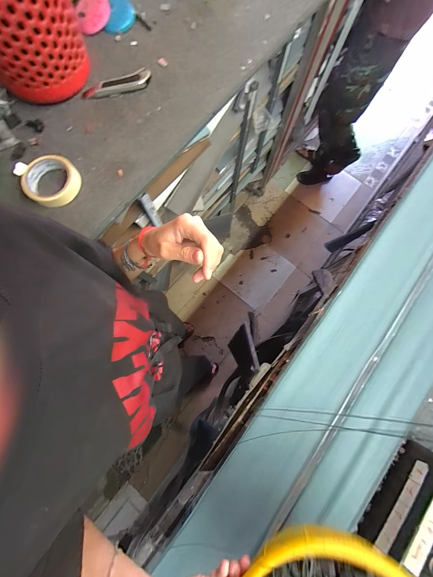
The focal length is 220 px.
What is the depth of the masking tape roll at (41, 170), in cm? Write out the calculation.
Edges: (14, 174), (80, 174)
Real span across the view ≈ 12.9 cm
Span in pixels = 80 − 14 = 66 px
Distance from the camera = focal length × real span ÷ span in pixels = 220 × 12.9 ÷ 66 = 43.0 cm
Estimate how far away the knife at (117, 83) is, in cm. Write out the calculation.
Edges: (81, 98), (152, 75)
Real span across the view ≈ 15.7 cm
Span in pixels = √((152 − 81)² + (98 − 75)²) = 75 px
Distance from the camera = focal length × real span ÷ span in pixels = 220 × 15.7 ÷ 75 = 46.1 cm
